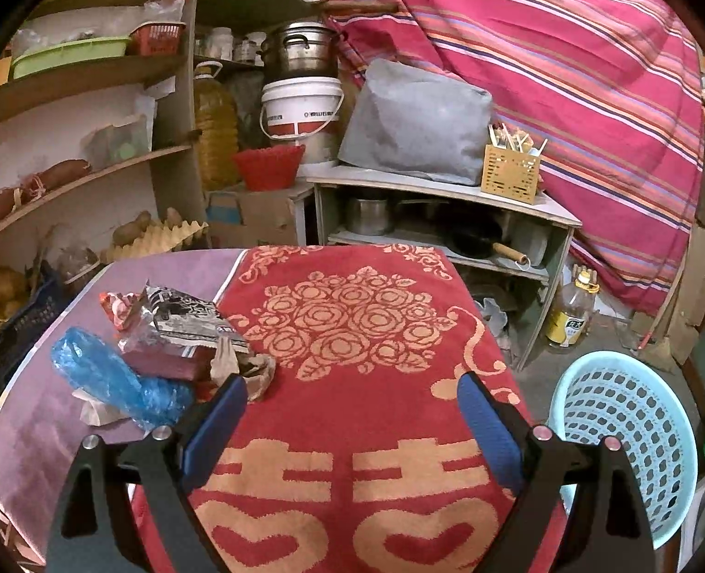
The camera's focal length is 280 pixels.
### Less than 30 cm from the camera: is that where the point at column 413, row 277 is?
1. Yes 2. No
2.

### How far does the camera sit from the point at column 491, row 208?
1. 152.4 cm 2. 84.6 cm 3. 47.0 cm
2.

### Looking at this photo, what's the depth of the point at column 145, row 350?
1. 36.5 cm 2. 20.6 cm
2.

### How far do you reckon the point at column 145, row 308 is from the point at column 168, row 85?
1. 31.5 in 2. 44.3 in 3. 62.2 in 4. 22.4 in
1.

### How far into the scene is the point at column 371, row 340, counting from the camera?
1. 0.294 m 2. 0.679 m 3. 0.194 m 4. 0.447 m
1.

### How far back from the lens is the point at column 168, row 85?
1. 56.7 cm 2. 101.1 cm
1.

